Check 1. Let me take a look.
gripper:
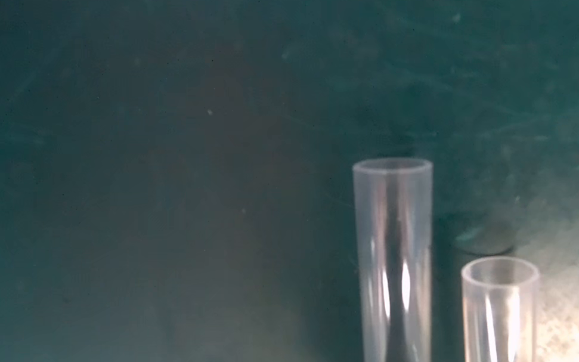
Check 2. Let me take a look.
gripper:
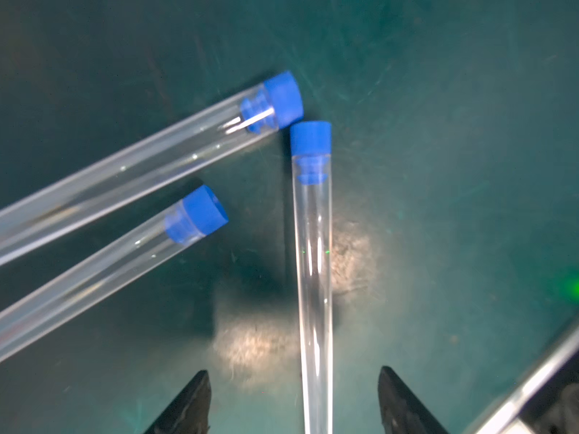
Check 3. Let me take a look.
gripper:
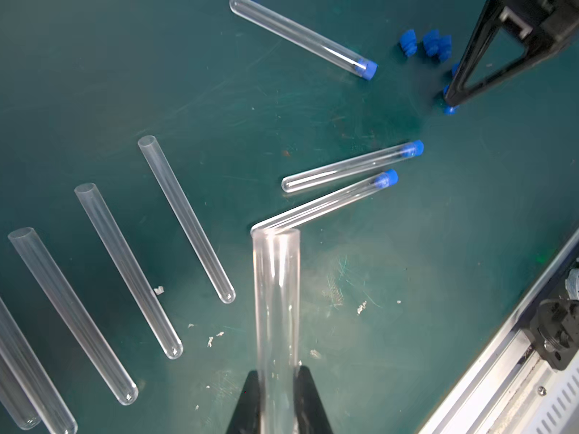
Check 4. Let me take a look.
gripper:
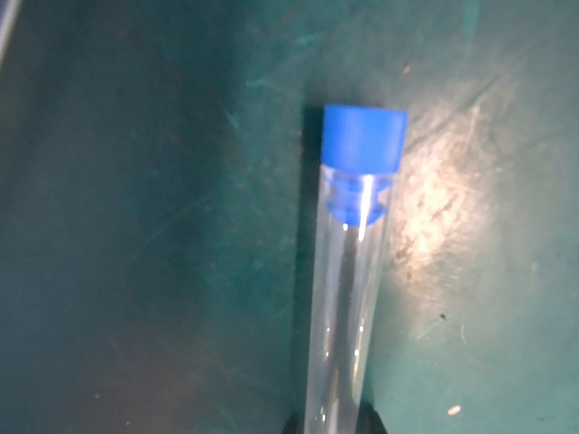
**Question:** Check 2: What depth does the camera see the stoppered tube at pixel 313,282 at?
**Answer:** 11.4 cm

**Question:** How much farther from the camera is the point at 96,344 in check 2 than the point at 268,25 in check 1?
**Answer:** 2.1 cm

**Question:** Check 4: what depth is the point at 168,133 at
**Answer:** 6.8 cm

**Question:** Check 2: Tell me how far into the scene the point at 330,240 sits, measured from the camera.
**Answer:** 11.2 cm

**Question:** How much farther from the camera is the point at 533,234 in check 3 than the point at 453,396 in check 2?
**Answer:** 16.5 cm

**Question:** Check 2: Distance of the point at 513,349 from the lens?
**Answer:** 14.2 cm

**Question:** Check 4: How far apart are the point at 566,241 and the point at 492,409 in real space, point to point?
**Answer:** 5.6 cm

